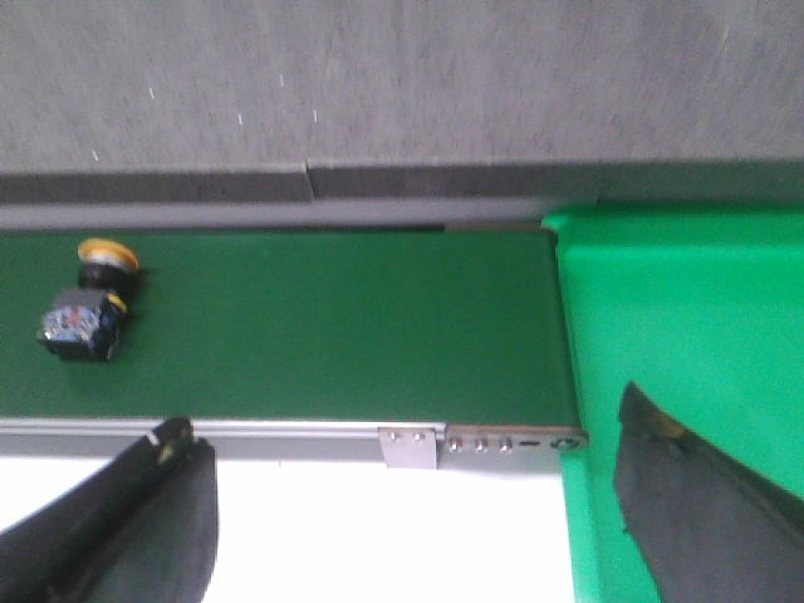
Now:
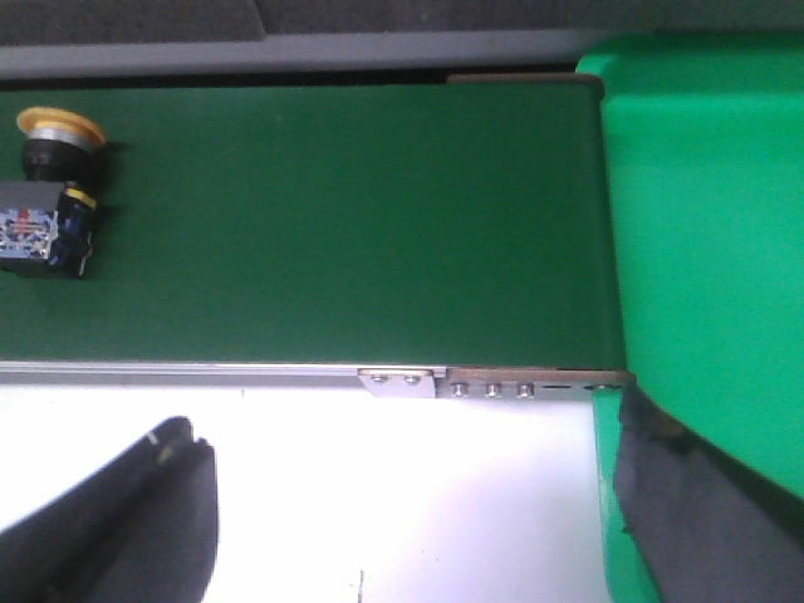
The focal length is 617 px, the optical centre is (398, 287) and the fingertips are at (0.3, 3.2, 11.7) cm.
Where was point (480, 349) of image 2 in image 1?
[469, 412]
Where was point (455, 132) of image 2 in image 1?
[449, 262]
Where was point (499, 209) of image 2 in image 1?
[481, 313]
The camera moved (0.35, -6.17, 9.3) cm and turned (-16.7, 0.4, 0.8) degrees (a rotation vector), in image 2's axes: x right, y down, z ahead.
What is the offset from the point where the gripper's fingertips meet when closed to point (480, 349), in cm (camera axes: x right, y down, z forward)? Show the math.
Same point in image 1: (469, 412)
Lens distortion: small
Corrected for the turn = (469, 412) rotated by (16.7, -0.4, -0.8) degrees = (464, 229)
Shift in y = 229 - 349 = -120 px
Pixels from centre = 229 - 287 = -58 px
Depth = (focal length * move down - pixels from centre * move ahead) / shift = (617 * (-6.17) - (-58) * 9.3) / (-120) = (-3806.89 - (-539.4)) / (-120) = -3267.49 / (-120) = 27.2 cm
Right of the camera = (x - centre x) * depth / focal length = (480 - 398) * 27.2 / 617 = 3.6 cm
Down from the camera = (y - centre y) * depth / focal length = (349 - 287) * 27.2 / 617 = 2.7 cm
Offset = (right, down, depth) - fingertips = (3.6, 2.7, 27.2) - (0.3, 3.2, 11.7) = (3.3, -0.5, 15.5) cm
Between the fingers? no
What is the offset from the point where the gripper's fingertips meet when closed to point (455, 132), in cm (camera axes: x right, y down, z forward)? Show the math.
Same point in image 1: (449, 262)
Lens distortion: small
Corrected for the turn = (449, 262) rotated by (16.7, -0.4, -0.8) degrees = (446, 74)
Shift in y = 74 - 132 = -58 px
Pixels from centre = 74 - 287 = -213 px
Depth = (focal length * move down - pixels from centre * move ahead) / shift = (617 * (-6.17) - (-213) * 9.3) / (-58) = (-3806.89 - (-1980.9)) / (-58) = -1825.99 / (-58) = 31.5 cm
Right of the camera = (x - centre x) * depth / focal length = (455 - 398) * 31.5 / 617 = 2.9 cm
Down from the camera = (y - centre y) * depth / focal length = (132 - 287) * 31.5 / 617 = -7.9 cm
Offset = (right, down, depth) - fingertips = (2.9, -7.9, 31.5) - (0.3, 3.2, 11.7) = (2.6, -11.1, 19.8) cm
Between the fingers? no
